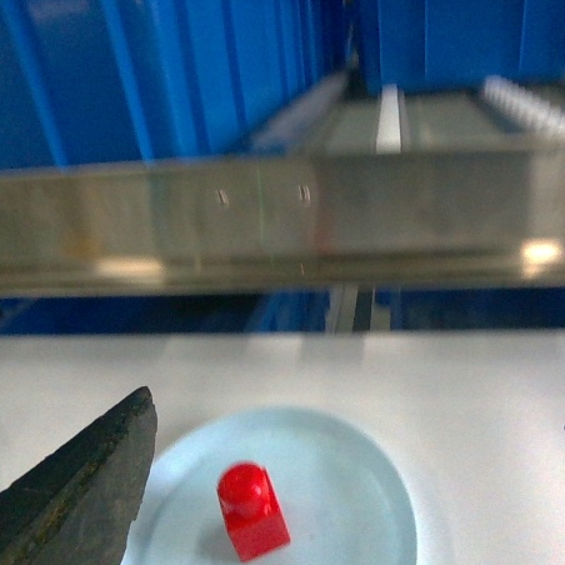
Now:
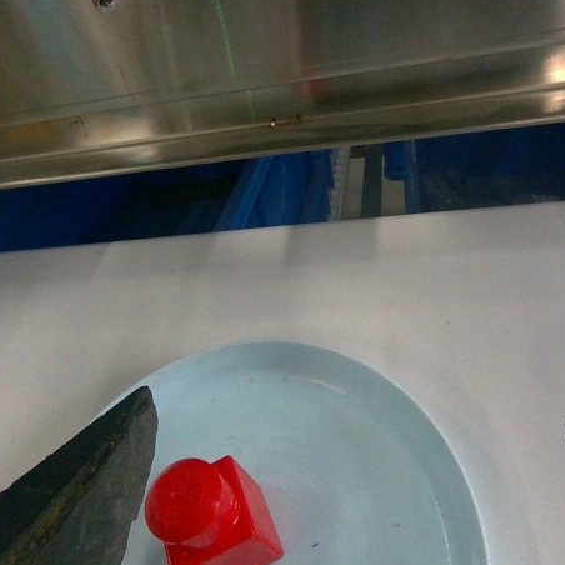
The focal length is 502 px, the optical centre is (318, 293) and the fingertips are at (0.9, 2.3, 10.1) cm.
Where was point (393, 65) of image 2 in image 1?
[389, 243]
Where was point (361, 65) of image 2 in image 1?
[364, 242]
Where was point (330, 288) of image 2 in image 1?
[330, 377]
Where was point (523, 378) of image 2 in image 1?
[457, 445]
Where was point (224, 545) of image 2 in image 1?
[260, 516]
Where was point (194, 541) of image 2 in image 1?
[243, 510]
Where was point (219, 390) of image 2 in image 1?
[251, 438]
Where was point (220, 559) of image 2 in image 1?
[257, 526]
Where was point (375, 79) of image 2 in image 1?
[373, 250]
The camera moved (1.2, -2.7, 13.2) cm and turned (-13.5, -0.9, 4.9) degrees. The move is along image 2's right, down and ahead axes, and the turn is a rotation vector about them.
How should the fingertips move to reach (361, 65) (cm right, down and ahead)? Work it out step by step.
In image 1: (364, 242)
Lens distortion: small
With the camera's turn undone = (364, 242) rotated by (13.5, 0.9, -4.9) degrees = (365, 113)
Shift in y = 113 - 65 = 48 px
Pixels from centre = 113 - 293 = -180 px
Depth = (focal length × move down - pixels from centre × move ahead) / shift = (502 × (-2.7) - (-180) × 13.2) / 48 = (-1355.4 - (-2376)) / 48 = 1020.6 / 48 = 21.3 cm
Right of the camera = (x - centre x) × depth / focal length = (361 - 318) × 21.3 / 502 = 1.8 cm
Down from the camera = (y - centre y) × depth / focal length = (65 - 293) × 21.3 / 502 = -9.7 cm
From the fingertips = (right, down, depth) - fingertips = (1.8, -9.7, 21.3) - (0.9, 2.3, 10.1) = (0.9, -12.0, 11.2) cm
Between the fingers? no
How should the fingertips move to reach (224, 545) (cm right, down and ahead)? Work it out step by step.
In image 1: (260, 516)
Lens distortion: small
With the camera's turn undone = (260, 516) rotated by (13.5, 0.9, -4.9) degrees = (285, 389)
Shift in y = 389 - 545 = -156 px
Pixels from centre = 389 - 293 = 96 px
Depth = (focal length × move down - pixels from centre × move ahead) / shift = (502 × (-2.7) - 96 × 13.2) / (-156) = (-1355.4 - 1267.2) / (-156) = -2622.6 / (-156) = 16.8 cm
Right of the camera = (x - centre x) × depth / focal length = (224 - 318) × 16.8 / 502 = -3.1 cm
Down from the camera = (y - centre y) × depth / focal length = (545 - 293) × 16.8 / 502 = 8.4 cm
From the fingertips = (right, down, depth) - fingertips = (-3.1, 8.4, 16.8) - (0.9, 2.3, 10.1) = (-4.0, 6.1, 6.7) cm
Between the fingers? no
